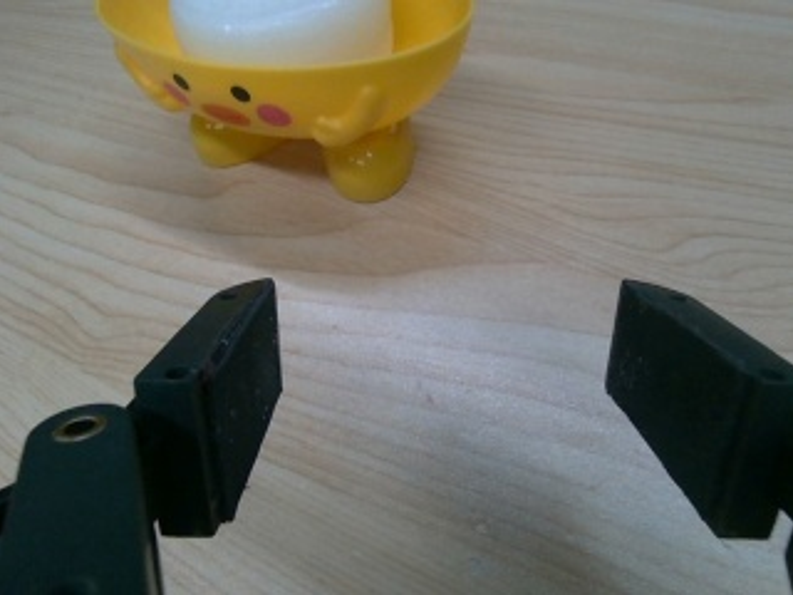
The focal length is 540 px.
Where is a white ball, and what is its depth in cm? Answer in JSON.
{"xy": [281, 26], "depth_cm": 14.3}
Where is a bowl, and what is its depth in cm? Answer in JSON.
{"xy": [291, 85], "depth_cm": 14.1}
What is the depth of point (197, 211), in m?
0.19
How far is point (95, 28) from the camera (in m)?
0.28
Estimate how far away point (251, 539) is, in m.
0.13
